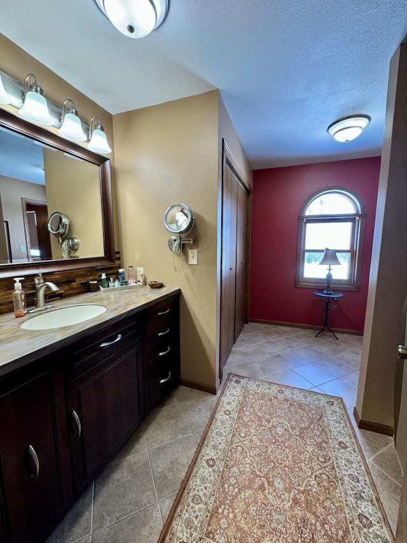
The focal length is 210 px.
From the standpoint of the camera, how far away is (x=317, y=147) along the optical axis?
8.52 feet

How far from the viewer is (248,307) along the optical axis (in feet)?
11.9

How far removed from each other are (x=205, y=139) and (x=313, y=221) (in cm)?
227

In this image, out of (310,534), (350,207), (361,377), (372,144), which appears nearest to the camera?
(310,534)

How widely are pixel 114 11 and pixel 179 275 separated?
157 cm

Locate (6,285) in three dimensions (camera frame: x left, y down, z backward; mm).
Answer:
(1166, 83, -1252)

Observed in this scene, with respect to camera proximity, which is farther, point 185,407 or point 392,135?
point 185,407

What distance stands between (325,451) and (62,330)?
1734mm

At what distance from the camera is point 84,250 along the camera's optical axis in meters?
1.74

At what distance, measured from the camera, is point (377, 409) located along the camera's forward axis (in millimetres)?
1512

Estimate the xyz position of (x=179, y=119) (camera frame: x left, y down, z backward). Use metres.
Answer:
(0.20, -1.25, -1.75)

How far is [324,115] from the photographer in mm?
1961

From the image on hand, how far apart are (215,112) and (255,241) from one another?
2143 mm

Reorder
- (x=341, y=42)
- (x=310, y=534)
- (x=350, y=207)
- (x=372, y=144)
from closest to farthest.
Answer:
(x=310, y=534)
(x=341, y=42)
(x=372, y=144)
(x=350, y=207)

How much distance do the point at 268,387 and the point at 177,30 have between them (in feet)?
8.72

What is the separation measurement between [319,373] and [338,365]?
1.12ft

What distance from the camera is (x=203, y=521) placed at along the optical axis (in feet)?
3.32

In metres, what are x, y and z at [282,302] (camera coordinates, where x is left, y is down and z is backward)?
(-1.28, 0.50, -3.46)

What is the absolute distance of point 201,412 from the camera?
1687 millimetres

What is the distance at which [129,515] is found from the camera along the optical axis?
41.0 inches

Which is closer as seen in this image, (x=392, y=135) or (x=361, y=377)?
(x=392, y=135)

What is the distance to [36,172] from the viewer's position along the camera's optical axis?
55.2 inches

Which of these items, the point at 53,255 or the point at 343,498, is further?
the point at 53,255
